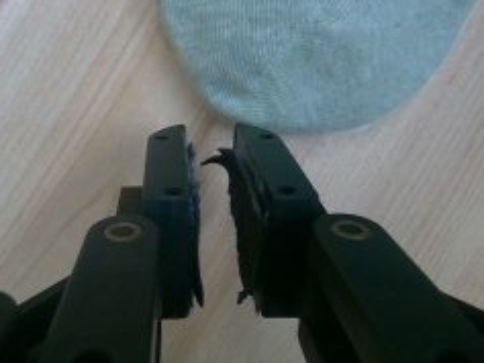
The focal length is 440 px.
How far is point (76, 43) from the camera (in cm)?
11.3
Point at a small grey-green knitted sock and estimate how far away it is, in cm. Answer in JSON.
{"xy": [315, 11], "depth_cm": 11.0}
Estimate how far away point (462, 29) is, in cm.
12.6
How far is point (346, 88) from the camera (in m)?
0.12
